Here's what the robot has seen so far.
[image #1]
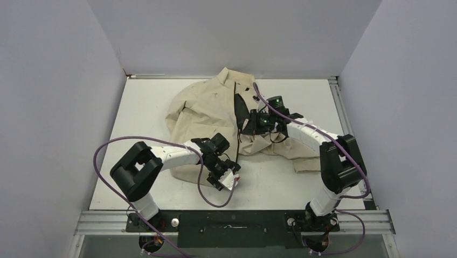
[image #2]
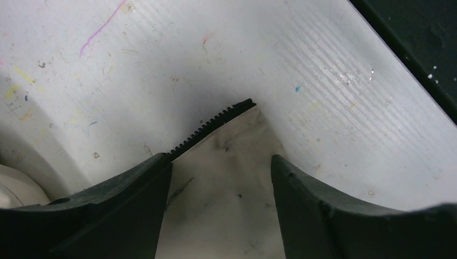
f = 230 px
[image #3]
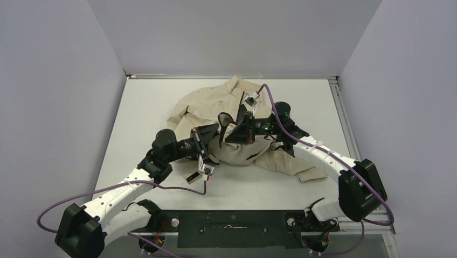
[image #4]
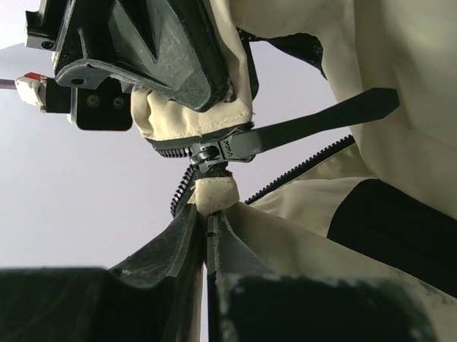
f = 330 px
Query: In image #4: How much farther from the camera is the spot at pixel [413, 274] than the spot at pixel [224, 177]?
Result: 0.05 m
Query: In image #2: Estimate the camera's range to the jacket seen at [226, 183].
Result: 0.16 m
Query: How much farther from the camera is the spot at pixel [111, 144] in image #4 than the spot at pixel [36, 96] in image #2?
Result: 0.53 m
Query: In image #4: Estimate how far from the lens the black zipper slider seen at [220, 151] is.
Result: 0.11 m
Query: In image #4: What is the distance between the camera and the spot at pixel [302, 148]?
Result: 0.67 m
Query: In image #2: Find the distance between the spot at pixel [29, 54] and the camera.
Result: 0.17 m
